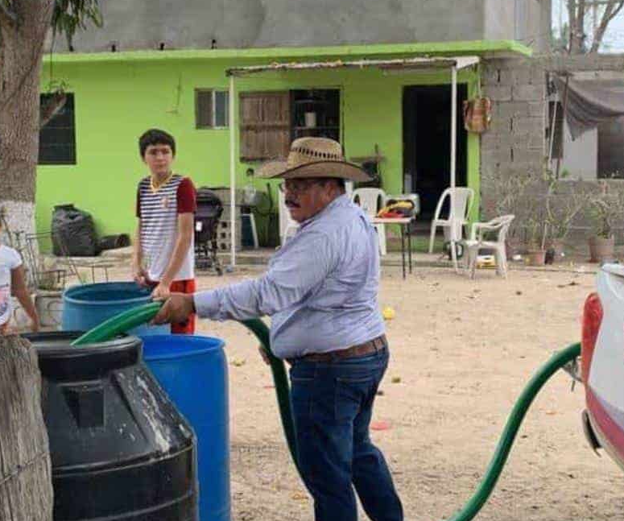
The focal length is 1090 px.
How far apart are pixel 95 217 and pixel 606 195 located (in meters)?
8.27

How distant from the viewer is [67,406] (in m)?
2.94

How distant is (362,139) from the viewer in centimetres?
1696

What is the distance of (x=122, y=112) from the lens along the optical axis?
17962mm

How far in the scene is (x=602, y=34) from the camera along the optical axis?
34924 mm

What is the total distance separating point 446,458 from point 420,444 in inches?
12.5

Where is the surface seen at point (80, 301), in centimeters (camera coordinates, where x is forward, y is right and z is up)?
(492, -105, -19)

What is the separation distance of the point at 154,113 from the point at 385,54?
4.04m

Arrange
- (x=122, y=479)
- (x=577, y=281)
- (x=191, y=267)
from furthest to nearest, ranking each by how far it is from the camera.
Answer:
(x=577, y=281)
(x=191, y=267)
(x=122, y=479)

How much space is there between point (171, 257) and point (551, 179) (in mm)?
10775

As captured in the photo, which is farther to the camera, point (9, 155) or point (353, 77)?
point (353, 77)

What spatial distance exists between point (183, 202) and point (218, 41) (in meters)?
11.9

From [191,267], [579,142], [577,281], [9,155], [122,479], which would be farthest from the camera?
[579,142]

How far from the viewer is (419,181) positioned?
2010 cm

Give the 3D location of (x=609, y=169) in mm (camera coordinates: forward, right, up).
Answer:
(24725, 6717, 2054)

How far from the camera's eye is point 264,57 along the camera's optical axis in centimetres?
1699

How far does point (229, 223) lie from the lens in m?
16.5

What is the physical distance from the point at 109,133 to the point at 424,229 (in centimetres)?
547

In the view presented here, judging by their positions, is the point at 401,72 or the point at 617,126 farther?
the point at 617,126

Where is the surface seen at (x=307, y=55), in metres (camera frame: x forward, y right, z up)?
(16.68, -0.06, 3.14)

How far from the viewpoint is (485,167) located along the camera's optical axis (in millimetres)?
16331

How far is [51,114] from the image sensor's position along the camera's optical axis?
10700mm

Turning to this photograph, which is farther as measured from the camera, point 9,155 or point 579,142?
point 579,142
